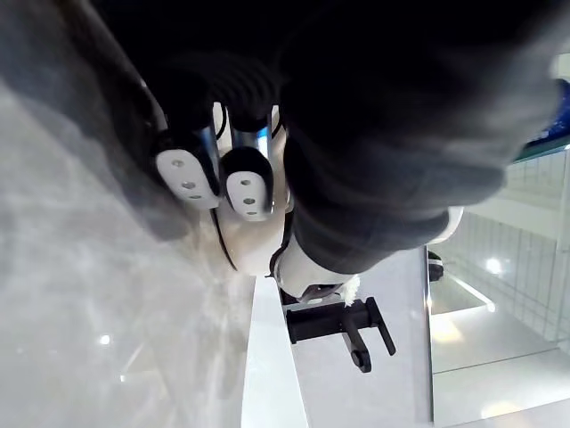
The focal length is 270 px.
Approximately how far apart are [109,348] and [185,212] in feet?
0.206

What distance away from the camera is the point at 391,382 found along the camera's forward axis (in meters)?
0.653

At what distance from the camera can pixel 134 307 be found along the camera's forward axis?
0.075 meters

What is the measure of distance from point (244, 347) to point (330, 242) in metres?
0.110

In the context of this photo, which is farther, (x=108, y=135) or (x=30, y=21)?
(x=108, y=135)

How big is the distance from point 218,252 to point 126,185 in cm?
7.7

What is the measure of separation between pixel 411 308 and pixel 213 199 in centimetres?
60.5

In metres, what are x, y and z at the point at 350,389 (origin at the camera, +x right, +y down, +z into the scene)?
(0.142, 0.388, 0.647)

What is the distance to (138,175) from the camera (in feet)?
0.280

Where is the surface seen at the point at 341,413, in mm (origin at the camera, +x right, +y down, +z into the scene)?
(124, 456, 664)

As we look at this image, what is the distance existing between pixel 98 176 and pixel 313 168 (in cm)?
5.3

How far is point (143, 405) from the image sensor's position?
7.3 cm

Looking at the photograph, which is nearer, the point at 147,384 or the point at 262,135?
the point at 147,384

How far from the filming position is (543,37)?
0.134ft

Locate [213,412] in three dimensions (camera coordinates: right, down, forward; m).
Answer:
(-0.033, 0.081, 0.119)

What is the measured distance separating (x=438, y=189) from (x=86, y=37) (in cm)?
9.5

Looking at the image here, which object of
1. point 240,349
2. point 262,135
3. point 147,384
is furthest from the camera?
point 240,349

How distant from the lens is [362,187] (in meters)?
0.067

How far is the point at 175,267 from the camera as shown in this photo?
0.327 ft

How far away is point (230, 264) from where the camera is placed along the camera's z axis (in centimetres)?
16.7

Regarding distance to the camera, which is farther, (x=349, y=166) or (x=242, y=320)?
(x=242, y=320)

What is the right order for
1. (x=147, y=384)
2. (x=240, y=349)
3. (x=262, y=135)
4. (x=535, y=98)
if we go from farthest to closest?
(x=240, y=349), (x=262, y=135), (x=147, y=384), (x=535, y=98)

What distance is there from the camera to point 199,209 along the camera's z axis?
0.129 meters
